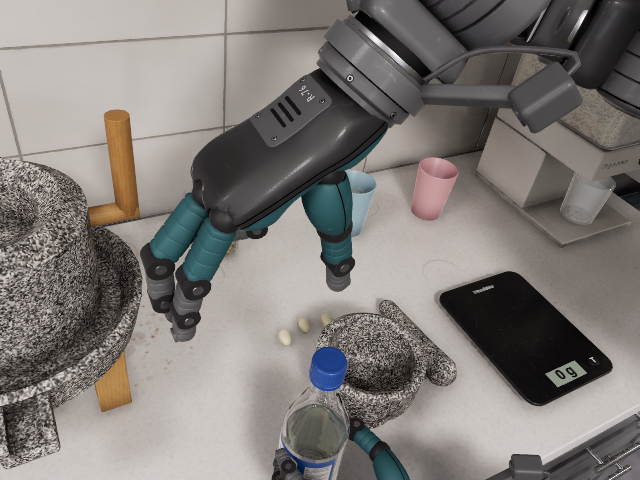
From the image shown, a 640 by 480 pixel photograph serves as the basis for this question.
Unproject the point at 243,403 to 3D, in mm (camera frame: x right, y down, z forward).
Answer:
(-96, 205, 705)

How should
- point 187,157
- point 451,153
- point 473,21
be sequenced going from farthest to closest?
1. point 451,153
2. point 187,157
3. point 473,21

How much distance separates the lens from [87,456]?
2.064ft

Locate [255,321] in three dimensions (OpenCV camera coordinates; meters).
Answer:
(-0.093, 0.118, 0.809)

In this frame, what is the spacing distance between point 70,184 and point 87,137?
0.863 ft

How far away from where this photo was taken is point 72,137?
2.637 ft

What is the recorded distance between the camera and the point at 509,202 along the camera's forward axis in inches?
44.00

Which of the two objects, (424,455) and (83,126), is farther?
(83,126)

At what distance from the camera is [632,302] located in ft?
3.10

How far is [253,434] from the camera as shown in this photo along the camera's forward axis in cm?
67.5

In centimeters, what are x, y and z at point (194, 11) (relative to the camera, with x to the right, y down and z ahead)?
(-17.3, -31.5, 77.4)

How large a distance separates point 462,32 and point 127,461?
57.4 centimetres

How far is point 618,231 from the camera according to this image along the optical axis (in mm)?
1099

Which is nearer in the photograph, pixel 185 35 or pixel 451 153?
pixel 185 35

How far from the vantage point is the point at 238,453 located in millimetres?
654

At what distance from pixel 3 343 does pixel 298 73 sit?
600 millimetres

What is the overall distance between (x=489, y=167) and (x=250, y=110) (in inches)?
20.32

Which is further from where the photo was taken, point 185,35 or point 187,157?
point 187,157

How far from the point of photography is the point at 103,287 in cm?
65.3

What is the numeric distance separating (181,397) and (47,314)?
0.23m

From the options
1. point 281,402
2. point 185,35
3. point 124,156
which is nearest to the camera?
point 124,156

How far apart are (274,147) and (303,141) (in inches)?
0.59

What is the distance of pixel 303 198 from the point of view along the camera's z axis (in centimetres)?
30.6
